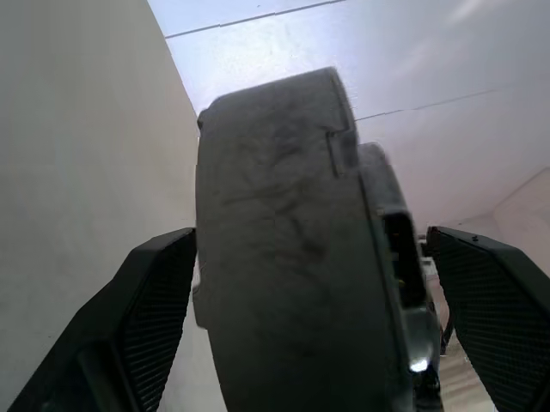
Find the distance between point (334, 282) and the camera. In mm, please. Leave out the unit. 67
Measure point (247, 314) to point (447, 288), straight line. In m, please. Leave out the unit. 0.056
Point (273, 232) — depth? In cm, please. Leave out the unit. 7.4
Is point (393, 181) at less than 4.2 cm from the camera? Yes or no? No
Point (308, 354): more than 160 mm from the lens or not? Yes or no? No
